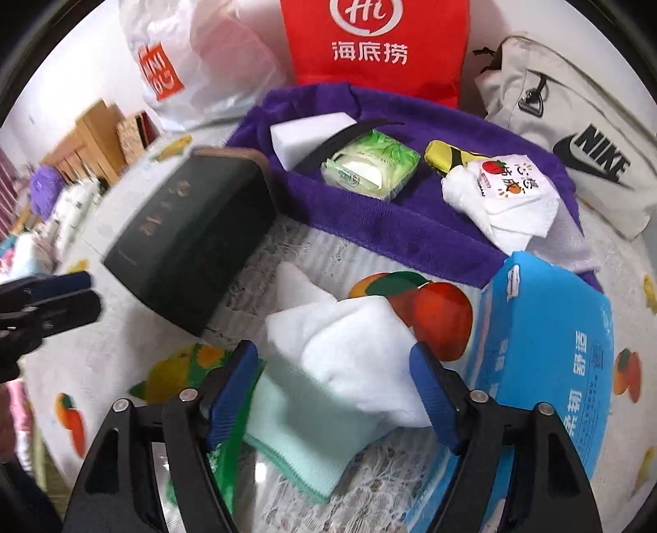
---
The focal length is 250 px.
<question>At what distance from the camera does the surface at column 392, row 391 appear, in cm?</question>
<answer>10.4</answer>
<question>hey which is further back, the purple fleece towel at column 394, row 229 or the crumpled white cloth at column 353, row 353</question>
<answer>purple fleece towel</answer>
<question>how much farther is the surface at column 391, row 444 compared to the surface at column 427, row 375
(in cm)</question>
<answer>3.0</answer>
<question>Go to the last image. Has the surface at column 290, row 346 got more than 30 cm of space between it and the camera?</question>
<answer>no</answer>
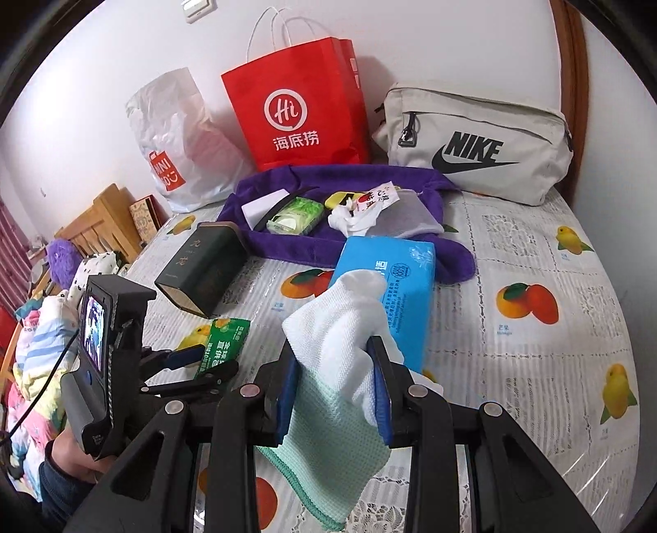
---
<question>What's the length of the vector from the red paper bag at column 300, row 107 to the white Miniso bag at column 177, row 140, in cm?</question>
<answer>24.6</answer>
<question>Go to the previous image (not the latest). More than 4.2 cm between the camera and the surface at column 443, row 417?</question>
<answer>yes</answer>
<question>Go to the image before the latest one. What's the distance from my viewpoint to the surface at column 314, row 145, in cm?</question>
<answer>19.7</answer>
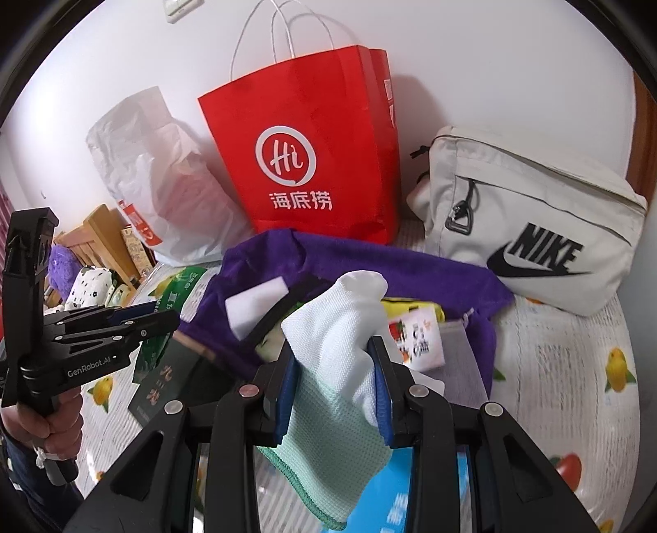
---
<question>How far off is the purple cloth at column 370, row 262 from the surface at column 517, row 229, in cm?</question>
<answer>19.2</answer>
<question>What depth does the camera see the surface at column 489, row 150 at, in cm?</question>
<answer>21.1</answer>
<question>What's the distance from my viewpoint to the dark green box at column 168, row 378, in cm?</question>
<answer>20.5</answer>
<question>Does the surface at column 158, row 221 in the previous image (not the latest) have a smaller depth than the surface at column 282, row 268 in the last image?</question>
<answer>no</answer>
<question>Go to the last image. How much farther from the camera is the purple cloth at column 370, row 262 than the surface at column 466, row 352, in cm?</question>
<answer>13.5</answer>
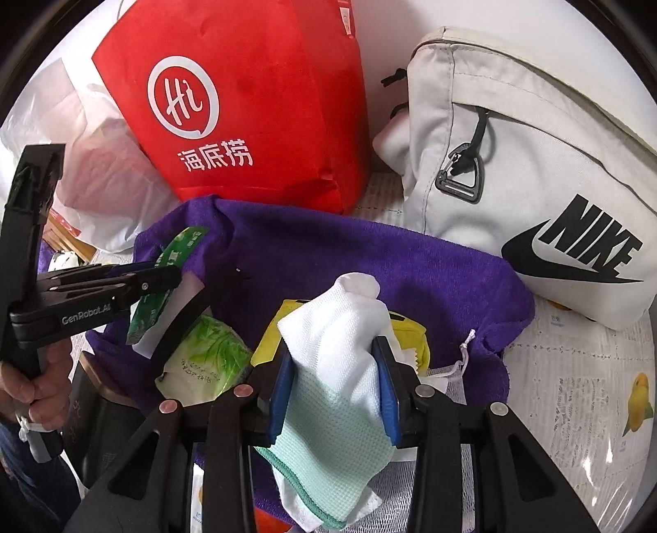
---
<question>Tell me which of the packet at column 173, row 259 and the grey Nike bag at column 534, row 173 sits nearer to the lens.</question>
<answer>grey Nike bag</answer>
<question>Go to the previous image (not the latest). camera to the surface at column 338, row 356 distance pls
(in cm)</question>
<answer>9.4</answer>
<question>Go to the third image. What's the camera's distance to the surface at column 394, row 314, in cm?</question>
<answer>26.0</answer>
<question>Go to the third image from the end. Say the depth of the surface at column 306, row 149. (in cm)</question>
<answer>42.9</answer>
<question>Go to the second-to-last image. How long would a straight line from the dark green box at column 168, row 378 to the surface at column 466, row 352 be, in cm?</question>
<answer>28.9</answer>
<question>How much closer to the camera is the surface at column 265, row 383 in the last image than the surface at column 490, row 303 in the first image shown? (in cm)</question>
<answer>4.6</answer>
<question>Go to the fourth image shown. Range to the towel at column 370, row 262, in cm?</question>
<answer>20.0</answer>
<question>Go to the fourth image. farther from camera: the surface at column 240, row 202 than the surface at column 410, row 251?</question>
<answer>yes</answer>
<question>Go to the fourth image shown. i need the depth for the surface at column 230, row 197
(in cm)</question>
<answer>23.7</answer>
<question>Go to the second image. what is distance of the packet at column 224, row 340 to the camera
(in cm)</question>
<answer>25.9</answer>
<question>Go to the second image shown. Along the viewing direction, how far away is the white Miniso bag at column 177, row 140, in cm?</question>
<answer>36.3</answer>
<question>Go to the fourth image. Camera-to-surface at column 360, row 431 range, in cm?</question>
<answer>8.6</answer>
